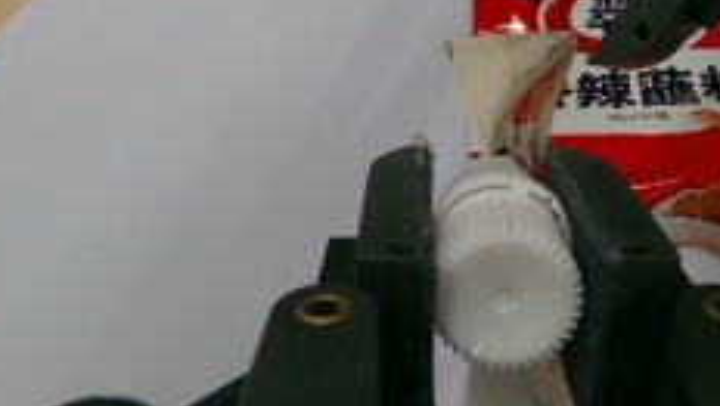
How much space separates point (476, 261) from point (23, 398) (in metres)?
0.277

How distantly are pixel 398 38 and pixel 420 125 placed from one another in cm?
5.9

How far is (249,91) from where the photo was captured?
0.359 m

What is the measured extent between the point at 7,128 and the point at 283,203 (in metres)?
0.172

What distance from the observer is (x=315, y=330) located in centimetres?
7.1

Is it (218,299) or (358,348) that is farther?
(218,299)

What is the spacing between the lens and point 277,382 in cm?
6.4

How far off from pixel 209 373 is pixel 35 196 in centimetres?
14.1

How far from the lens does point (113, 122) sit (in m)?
0.367

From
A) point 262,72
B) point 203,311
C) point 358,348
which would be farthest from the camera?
point 262,72

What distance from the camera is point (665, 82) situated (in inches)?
11.89

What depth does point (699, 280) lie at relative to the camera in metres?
0.263

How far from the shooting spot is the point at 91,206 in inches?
13.51

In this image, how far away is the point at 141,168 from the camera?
348mm

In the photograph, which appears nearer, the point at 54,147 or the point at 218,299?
the point at 218,299

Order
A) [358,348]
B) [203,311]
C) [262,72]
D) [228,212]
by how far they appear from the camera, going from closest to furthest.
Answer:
[358,348]
[203,311]
[228,212]
[262,72]

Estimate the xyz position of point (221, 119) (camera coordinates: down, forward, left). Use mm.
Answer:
(-44, 354, 71)

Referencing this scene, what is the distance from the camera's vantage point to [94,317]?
31.2 cm

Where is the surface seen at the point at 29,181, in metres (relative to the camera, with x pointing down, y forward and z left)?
(-0.012, 0.358, 0.168)

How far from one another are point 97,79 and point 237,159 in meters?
0.109

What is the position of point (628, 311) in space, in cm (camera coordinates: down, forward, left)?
(1.2, 7.4, -3.0)

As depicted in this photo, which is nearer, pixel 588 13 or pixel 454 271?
pixel 454 271

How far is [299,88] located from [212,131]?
0.050 meters
